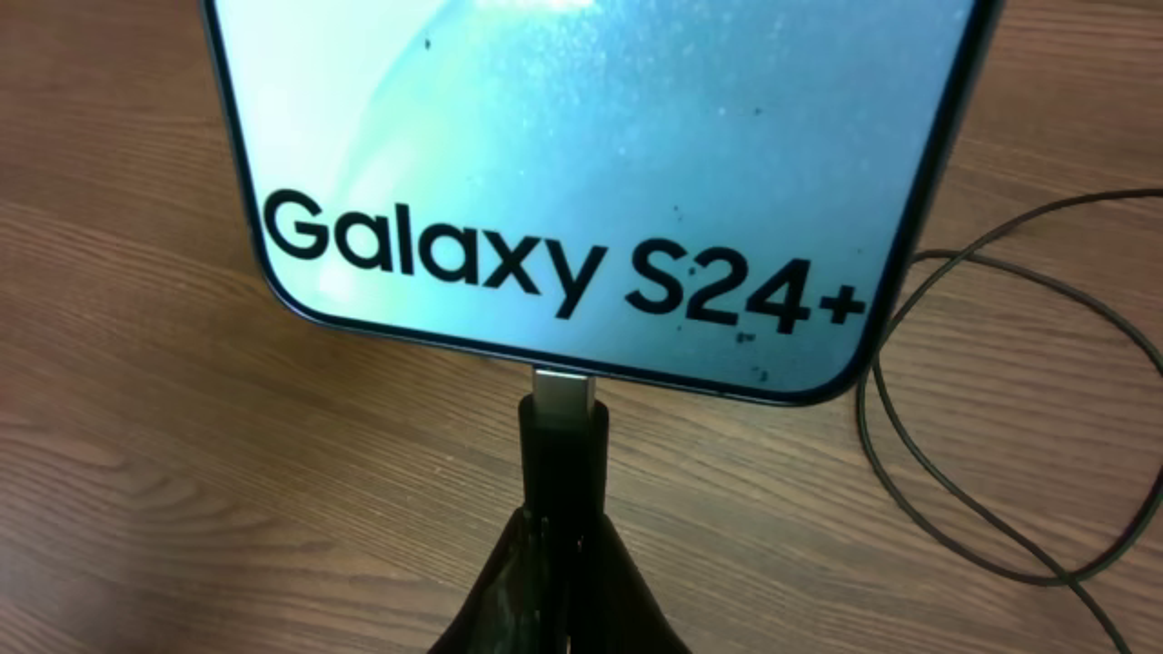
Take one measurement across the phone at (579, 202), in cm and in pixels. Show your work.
Real size ≈ 7.4 cm
Edges: (246, 202), (929, 202)
Size in the image = 929 - 246 = 683 px
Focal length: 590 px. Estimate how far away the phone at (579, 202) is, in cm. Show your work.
Depth = focal length * real size / size in the image = 590 * 7.4 / 683 = 6.4 cm
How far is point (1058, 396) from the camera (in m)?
0.368
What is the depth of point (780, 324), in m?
0.063
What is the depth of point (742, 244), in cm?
6.1
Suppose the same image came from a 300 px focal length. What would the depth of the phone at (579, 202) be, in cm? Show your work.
Depth = focal length * real size / size in the image = 300 * 7.4 / 683 = 3.3 cm
